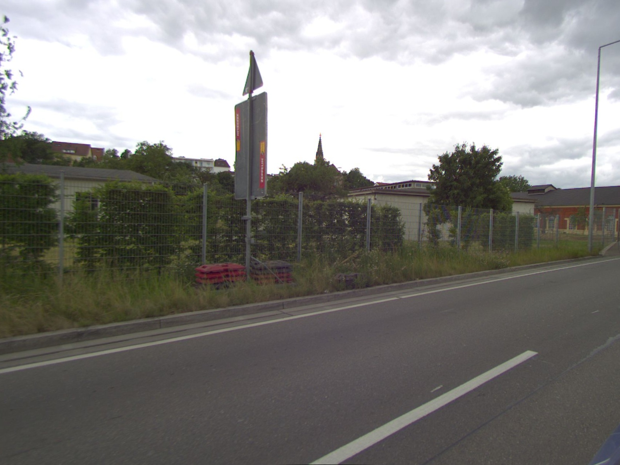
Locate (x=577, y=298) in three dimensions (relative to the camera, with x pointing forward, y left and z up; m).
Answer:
(8.10, -5.81, -1.38)

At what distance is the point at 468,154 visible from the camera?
28151 mm

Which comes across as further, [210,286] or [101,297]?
[210,286]

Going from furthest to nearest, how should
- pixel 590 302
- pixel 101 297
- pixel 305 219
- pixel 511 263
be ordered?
pixel 511 263
pixel 305 219
pixel 590 302
pixel 101 297

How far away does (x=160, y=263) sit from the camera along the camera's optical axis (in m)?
8.90

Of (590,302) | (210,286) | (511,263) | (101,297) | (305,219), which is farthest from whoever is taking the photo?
(511,263)

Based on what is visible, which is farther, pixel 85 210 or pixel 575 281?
pixel 575 281

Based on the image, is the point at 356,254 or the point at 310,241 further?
the point at 310,241

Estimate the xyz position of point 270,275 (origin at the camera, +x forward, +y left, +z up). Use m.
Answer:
(7.93, 0.80, -0.85)

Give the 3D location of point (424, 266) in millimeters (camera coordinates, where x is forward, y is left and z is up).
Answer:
(10486, -3150, -884)

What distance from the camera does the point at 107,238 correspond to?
8.25 metres

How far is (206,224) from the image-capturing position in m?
9.40

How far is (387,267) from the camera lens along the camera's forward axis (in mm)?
9476

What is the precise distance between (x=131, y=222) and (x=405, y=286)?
20.3ft

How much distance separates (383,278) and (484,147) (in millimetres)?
24052

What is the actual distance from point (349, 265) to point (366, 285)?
31.5 inches

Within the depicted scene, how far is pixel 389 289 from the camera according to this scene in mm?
8872

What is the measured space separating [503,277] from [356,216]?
15.7ft

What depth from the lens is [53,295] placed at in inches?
220

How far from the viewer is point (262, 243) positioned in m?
10.4

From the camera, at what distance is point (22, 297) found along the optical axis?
6.25 m

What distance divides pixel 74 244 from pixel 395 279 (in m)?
6.76

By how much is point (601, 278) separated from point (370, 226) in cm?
721
